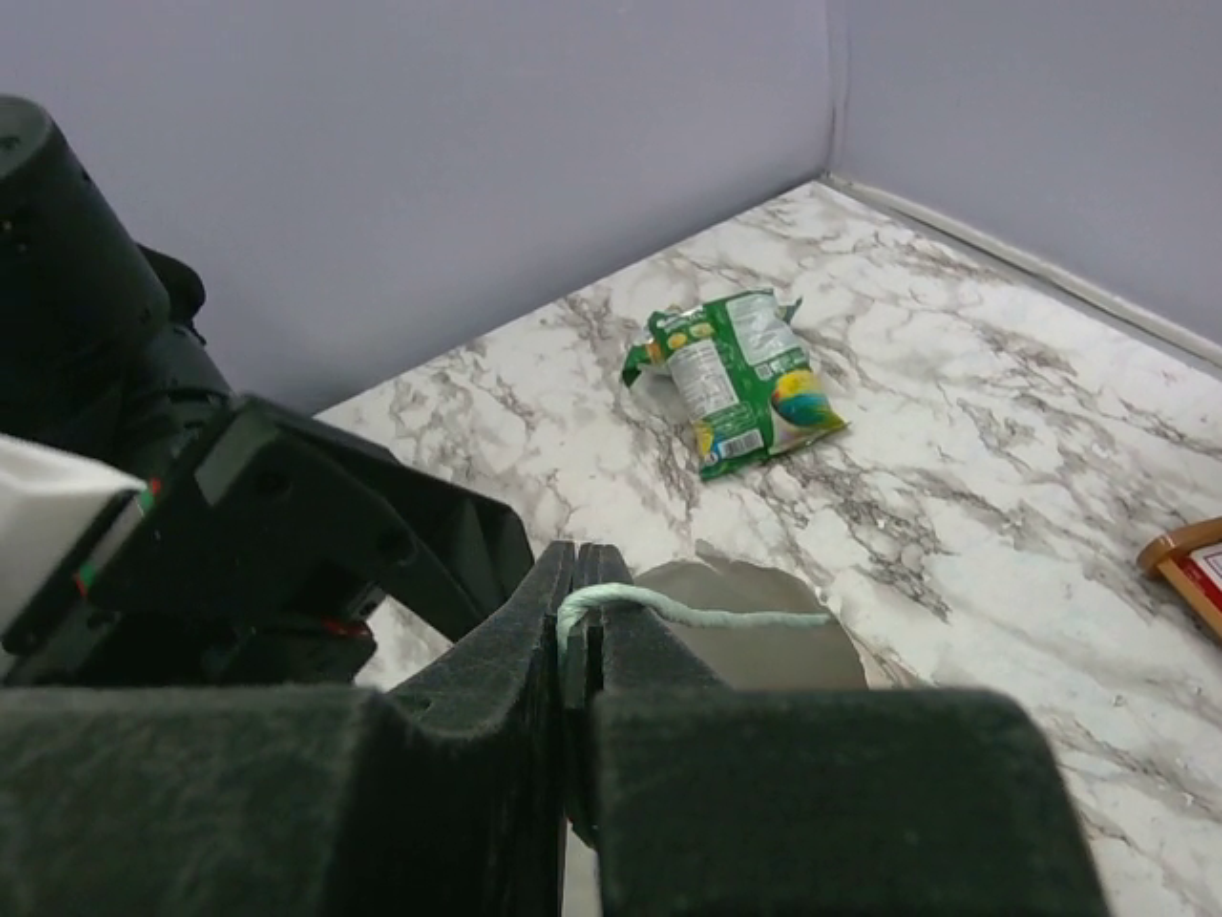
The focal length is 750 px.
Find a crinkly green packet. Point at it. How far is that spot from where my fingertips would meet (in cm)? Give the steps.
Where the fingertips would meet: pixel (579, 554), depth ≈ 14.9 cm
Crinkly green packet: pixel (732, 352), depth ≈ 62.9 cm
Ahead = object depth - fingertip depth = 62.9 - 14.9 = 48.0 cm
Right of the fingertips ≈ 10.5 cm
Down from the fingertips ≈ -11.0 cm
Straight-line distance = sqrt(ahead^2 + right^2 + down^2) = sqrt(48.0^2 + 10.5^2 + (-11.0)^2) = 50.4 cm
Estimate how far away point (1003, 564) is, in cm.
52.0
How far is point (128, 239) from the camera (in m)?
0.212
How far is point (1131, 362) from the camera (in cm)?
62.7
